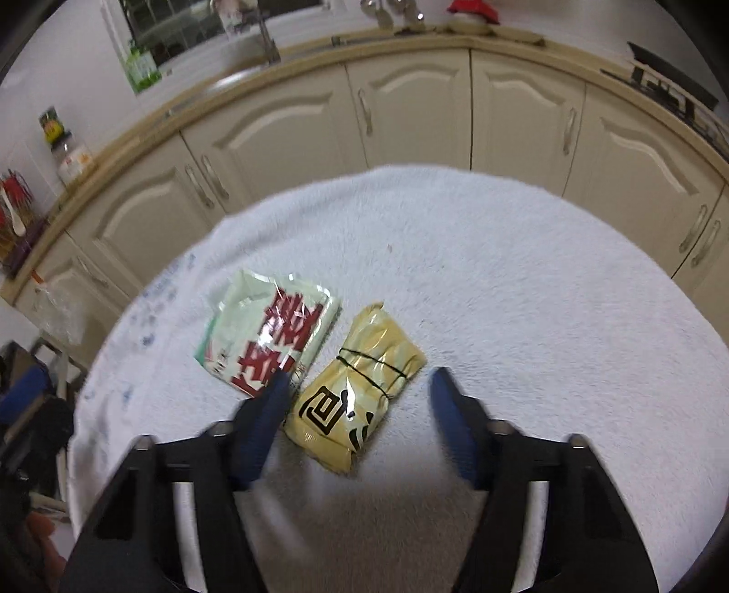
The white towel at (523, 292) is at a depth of 5.4 inches.
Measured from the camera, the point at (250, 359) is 5.2 inches away.
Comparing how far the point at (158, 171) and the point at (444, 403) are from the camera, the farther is the point at (158, 171).
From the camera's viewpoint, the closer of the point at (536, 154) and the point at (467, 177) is the point at (467, 177).
